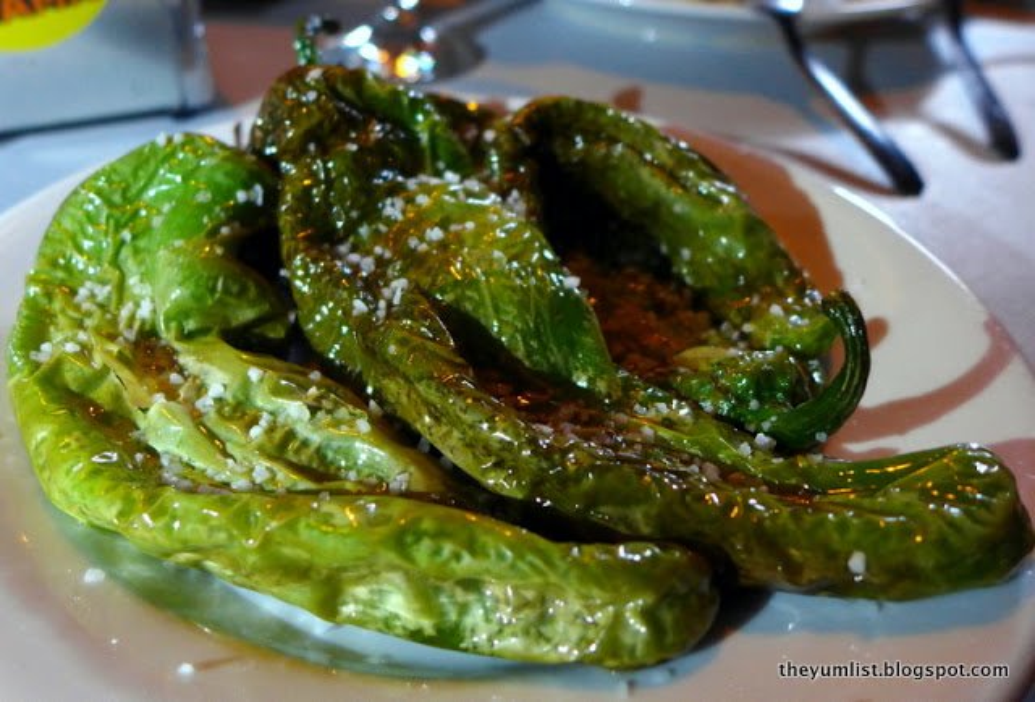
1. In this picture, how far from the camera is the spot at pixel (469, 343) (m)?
0.304m or so.
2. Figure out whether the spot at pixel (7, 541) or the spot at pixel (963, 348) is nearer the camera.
The spot at pixel (7, 541) is nearer.
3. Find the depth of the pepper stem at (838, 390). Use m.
About 0.281m.
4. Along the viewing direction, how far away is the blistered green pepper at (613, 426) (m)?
Its depth is about 0.285m.
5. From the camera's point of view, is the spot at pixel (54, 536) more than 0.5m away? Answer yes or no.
no
